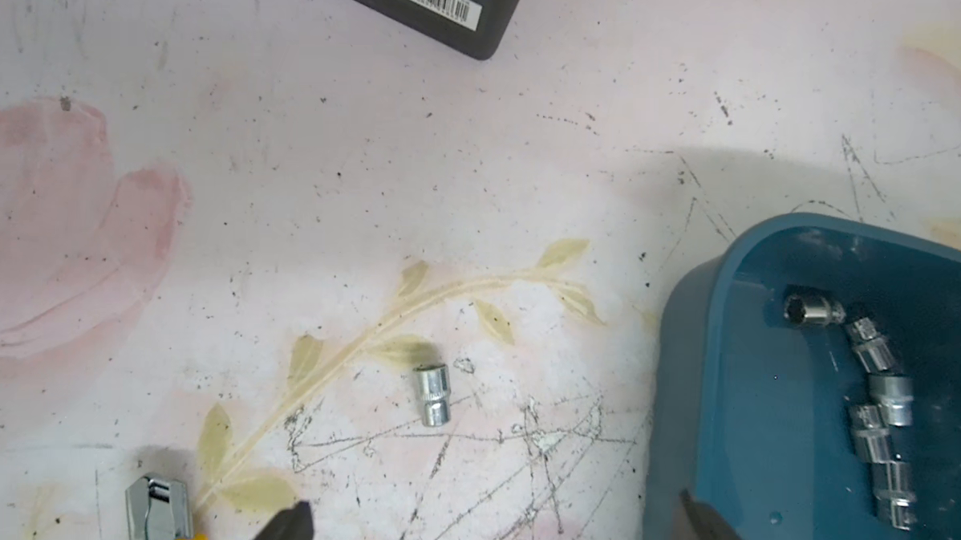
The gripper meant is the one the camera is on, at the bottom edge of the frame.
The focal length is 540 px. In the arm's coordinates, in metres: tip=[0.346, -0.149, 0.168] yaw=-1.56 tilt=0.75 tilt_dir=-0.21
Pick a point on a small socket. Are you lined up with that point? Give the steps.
Small socket: pixel (430, 395)
Spot straight below the gripper: (428, 448)
Offset right in the picture: about -0.001 m
Offset up in the picture: about 0.021 m
Picture right, in the arm's axes = (cos(yaw), sin(yaw)) = (cos(-1.56), sin(-1.56)) = (0.011, -1.000)
Picture up, in the arm's axes = (-sin(yaw), cos(yaw)) = (1.000, 0.011)
Move = offset right * picture right + offset up * picture up = -0.001 * (0.011, -1.000) + 0.021 * (1.000, 0.011) = (0.021, 0.001) m
Target = tip + move = (0.346, -0.149) + (0.021, 0.001) = (0.367, -0.148) m
Length of the move = sqrt(0.021^2 + 0.001^2) = 0.021 m
Lined up (within 0.02 m)? 0.021 >= 0.02, so no
